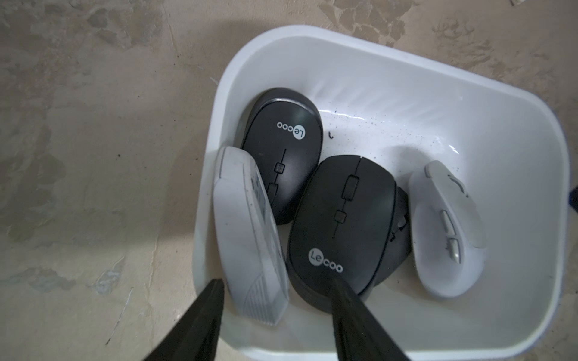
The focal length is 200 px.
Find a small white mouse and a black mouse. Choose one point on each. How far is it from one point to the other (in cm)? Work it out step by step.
Small white mouse: pixel (448, 235), depth ≈ 14.4 cm
Black mouse: pixel (284, 134), depth ≈ 13.4 cm
Difference in the image plane ≈ 13.5 cm
Depth difference = 14.4 − 13.4 = 1.0 cm
Straight-line distance = √(difference in the image plane² + depth difference²) = √(13.5² + 1.0²) = 13.5 cm
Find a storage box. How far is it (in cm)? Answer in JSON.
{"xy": [408, 110], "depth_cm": 16.7}
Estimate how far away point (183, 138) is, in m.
0.152
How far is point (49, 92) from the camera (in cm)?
13.5
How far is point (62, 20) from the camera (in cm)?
13.7
